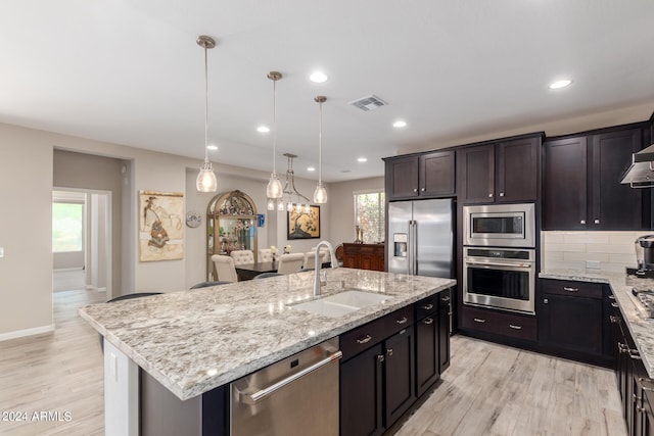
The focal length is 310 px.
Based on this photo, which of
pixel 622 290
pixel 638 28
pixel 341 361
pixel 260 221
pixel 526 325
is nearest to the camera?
pixel 341 361

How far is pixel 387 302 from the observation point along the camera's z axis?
6.72ft

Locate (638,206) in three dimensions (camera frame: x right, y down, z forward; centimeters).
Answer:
(312, -11, 307)

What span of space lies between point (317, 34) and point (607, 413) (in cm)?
352

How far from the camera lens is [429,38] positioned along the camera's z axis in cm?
208

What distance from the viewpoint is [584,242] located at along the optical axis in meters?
3.56

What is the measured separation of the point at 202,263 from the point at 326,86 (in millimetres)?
4901

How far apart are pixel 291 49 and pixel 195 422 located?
226cm

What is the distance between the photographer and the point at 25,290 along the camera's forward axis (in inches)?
158

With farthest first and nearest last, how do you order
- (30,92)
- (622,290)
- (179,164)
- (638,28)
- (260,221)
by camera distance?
(260,221) → (179,164) → (30,92) → (622,290) → (638,28)

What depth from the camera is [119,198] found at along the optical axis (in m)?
5.48

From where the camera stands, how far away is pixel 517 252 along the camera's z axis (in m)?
3.51

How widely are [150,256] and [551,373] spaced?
5.60 metres

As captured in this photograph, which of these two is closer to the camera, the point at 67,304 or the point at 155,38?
the point at 155,38

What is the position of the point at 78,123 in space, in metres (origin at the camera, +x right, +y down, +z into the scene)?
(-3.09, -1.18, 3.81)

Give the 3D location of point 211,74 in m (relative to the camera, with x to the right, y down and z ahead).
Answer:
(-0.98, -1.21, 2.58)

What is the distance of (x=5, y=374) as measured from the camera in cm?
297

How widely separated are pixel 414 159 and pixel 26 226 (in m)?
5.31

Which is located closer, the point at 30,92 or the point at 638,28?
the point at 638,28

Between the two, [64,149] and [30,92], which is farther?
[64,149]

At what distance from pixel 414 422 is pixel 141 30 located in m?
3.31

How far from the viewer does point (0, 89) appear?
2855 mm

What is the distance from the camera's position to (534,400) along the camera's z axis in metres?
2.53
